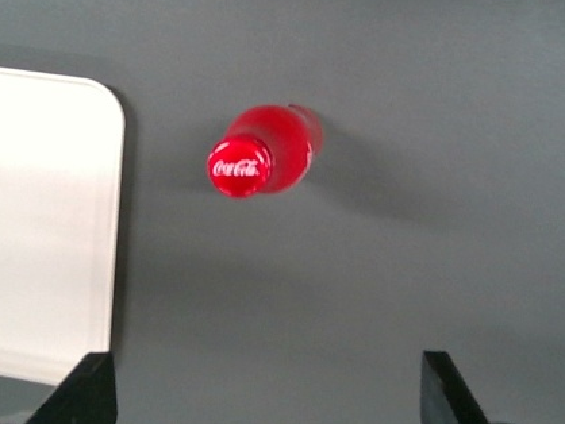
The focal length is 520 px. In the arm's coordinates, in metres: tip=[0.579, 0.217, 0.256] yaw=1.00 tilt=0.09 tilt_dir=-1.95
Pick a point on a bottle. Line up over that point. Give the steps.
Bottle: pixel (266, 149)
Going straight down, the gripper lands at: (314, 199)
Offset right in the image ≈ -0.012 m
Offset up in the image ≈ 0.055 m
Image right, in the arm's axes = (cos(yaw), sin(yaw)) = (cos(1.00), sin(1.00)) = (0.540, 0.841)
Image up, in the arm's axes = (-sin(yaw), cos(yaw)) = (-0.841, 0.540)
Move = offset right × image right + offset up × image up = -0.012 × (0.540, 0.841) + 0.055 × (-0.841, 0.540) = (-0.053, 0.020) m
Goal = tip + move = (0.579, 0.217) + (-0.053, 0.020) = (0.526, 0.237) m
Length of the move = √((-0.053)² + 0.020²) = 0.057 m
Lined up to begin with (within 0.02 m)? 0.057 ≥ 0.02, so no
